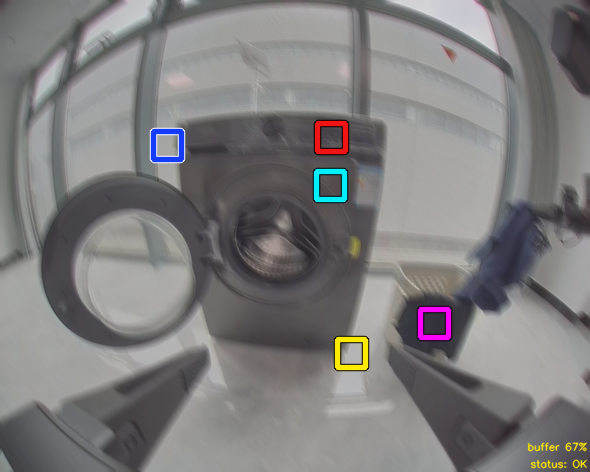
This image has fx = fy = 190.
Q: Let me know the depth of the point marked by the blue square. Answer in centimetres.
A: 116.0cm
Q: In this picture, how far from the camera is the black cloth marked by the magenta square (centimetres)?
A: 49.7cm
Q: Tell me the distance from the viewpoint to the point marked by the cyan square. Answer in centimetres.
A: 49.1cm
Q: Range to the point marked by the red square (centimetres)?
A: 44.6cm
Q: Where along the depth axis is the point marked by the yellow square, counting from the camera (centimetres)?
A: 68.9cm
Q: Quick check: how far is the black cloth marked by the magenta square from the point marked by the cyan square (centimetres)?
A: 55.7cm
